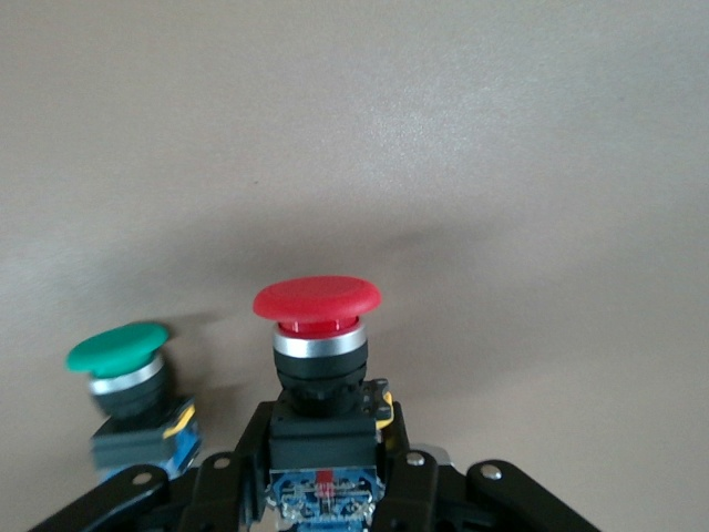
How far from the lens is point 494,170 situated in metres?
0.18

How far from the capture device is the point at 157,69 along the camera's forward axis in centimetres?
17.8

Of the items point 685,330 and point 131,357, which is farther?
point 685,330

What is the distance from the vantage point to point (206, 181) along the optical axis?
7.34 inches

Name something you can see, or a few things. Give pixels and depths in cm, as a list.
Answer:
- red cap (318, 298): 13.0 cm

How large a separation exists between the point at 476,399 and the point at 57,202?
21.2 centimetres

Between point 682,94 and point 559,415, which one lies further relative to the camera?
point 559,415

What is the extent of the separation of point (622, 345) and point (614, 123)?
10.0cm

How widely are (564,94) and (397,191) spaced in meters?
0.08

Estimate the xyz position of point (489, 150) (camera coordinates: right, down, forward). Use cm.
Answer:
(5.6, -5.0, 18.3)

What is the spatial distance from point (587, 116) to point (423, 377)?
0.14 meters

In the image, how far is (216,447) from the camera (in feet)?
0.70

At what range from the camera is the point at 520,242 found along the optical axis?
0.625 feet

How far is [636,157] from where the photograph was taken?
0.18 metres

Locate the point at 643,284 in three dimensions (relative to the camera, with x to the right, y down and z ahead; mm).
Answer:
(130, 8, 194)

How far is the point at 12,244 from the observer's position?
19.2 cm

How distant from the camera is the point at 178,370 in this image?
204mm
